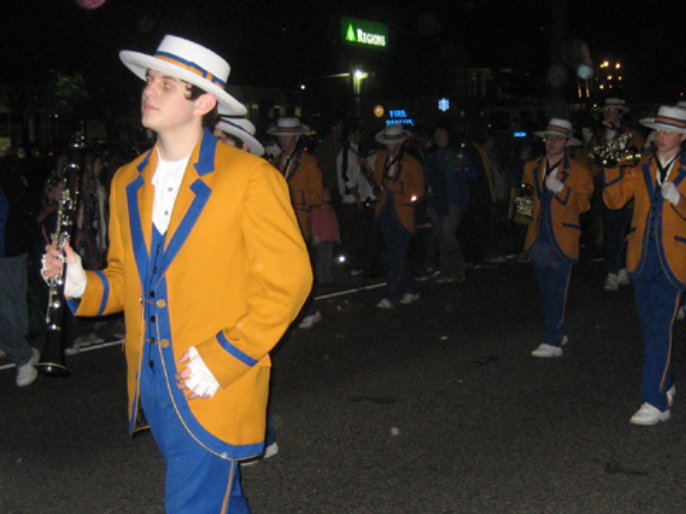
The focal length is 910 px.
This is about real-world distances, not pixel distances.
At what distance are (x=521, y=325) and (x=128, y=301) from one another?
6736 mm

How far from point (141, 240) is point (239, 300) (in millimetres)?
380

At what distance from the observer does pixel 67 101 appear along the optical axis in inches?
1910

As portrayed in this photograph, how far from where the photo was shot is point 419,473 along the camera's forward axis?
527cm

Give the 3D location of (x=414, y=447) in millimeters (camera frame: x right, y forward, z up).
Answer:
(450, 5724, -1215)

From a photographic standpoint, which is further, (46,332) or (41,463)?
(41,463)

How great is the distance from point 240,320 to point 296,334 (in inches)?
257

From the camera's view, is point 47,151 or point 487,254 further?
point 47,151

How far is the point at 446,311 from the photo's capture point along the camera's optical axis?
1031 cm

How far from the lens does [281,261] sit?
291 cm

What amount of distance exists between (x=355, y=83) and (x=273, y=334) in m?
44.7

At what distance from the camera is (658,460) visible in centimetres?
530

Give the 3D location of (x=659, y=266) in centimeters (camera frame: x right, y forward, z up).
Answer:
(214, 601, -6)

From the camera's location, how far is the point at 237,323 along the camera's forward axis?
289 centimetres

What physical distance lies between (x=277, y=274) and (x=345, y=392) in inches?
168

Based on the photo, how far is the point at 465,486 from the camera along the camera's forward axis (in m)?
5.05

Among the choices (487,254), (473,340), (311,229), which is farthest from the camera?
(487,254)

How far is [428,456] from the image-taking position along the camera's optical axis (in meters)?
5.56

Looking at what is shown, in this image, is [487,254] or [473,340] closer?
[473,340]

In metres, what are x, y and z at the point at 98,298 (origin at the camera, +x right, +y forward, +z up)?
(-0.86, 3.29, -0.15)

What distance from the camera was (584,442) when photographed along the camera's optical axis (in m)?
5.71

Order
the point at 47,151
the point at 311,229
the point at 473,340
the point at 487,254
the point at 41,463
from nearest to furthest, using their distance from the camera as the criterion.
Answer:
the point at 41,463
the point at 473,340
the point at 311,229
the point at 487,254
the point at 47,151

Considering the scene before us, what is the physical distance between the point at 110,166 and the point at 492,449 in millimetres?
5290
